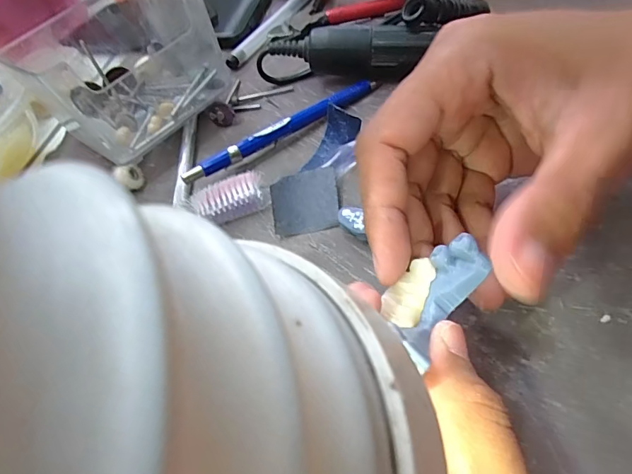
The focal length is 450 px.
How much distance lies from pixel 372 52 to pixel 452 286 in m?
0.171

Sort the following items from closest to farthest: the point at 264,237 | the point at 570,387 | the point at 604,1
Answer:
the point at 570,387 < the point at 264,237 < the point at 604,1

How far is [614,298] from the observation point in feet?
0.576

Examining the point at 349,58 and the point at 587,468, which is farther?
the point at 349,58

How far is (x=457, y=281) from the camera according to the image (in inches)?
5.37

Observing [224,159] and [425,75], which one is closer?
[425,75]

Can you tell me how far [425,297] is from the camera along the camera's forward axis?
0.460 feet

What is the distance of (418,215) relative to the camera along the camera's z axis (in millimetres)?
157

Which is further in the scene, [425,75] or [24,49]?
[24,49]

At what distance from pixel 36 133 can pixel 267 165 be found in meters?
0.151

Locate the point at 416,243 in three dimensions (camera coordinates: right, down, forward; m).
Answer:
(0.034, 0.002, 0.154)

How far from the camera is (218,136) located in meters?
0.273

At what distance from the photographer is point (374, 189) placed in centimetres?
14.3

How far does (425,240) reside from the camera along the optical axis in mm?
156

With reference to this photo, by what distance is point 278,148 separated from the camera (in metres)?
0.256

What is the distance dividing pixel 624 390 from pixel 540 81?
0.109 m

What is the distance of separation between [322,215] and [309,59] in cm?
10.8

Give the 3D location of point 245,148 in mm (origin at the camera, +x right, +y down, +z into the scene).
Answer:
(-38, -48, 244)

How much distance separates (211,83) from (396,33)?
0.366 ft

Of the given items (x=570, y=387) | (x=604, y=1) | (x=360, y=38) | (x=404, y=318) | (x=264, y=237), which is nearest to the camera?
(x=404, y=318)

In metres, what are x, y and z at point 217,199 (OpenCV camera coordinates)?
(-0.049, -0.019, 0.226)

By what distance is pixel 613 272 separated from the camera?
18.2 cm
